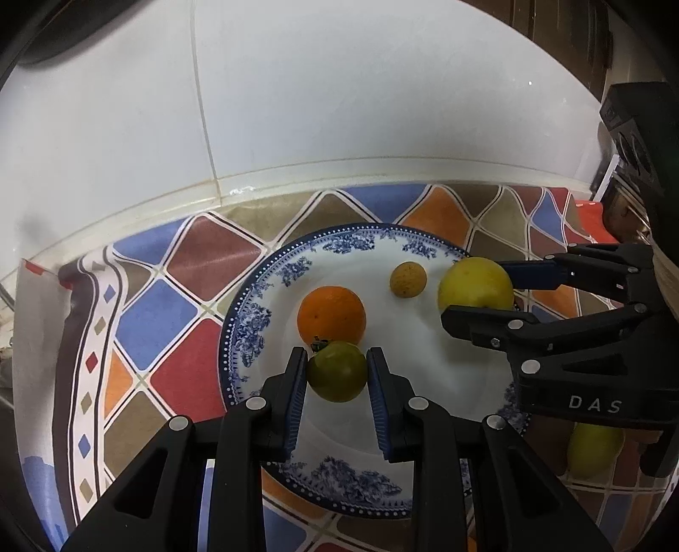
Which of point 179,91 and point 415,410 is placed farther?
point 179,91

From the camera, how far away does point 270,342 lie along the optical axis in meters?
0.159

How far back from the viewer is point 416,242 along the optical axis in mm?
218

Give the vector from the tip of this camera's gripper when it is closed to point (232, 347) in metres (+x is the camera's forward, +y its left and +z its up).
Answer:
(0.018, 0.064, -0.001)

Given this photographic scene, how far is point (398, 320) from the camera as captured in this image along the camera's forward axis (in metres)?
0.177

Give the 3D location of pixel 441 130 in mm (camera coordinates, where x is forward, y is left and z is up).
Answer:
(213, -107, 160)

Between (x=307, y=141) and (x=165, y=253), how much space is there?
0.509 feet

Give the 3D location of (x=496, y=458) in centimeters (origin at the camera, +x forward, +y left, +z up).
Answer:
(4.6, -4.0, -4.3)

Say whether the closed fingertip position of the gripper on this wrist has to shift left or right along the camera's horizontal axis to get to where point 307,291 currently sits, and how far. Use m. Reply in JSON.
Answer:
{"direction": "left", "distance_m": 0.020}

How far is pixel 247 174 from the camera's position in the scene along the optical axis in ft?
0.658

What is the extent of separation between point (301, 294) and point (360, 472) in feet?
0.406

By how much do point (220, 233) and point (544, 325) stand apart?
22.3 cm

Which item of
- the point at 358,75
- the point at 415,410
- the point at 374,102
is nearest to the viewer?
the point at 415,410

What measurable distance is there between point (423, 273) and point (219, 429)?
161 mm

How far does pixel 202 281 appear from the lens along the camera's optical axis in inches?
7.83

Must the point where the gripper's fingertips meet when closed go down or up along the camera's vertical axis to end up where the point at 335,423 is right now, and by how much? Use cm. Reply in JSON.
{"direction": "down", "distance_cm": 4.0}

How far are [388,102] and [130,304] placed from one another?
291mm

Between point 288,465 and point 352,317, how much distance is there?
88 mm

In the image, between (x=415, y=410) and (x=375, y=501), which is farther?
(x=375, y=501)

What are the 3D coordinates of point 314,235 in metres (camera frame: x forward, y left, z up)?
(0.215, 0.019, 0.044)

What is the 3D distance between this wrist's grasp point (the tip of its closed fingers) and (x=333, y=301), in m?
0.031

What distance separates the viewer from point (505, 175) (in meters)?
0.267

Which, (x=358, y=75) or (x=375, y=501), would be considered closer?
(x=375, y=501)

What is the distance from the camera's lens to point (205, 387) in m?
0.143

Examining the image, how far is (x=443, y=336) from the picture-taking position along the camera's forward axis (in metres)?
0.168

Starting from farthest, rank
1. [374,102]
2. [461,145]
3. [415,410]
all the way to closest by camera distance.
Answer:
1. [461,145]
2. [374,102]
3. [415,410]

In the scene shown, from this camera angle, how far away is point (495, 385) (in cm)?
14.0
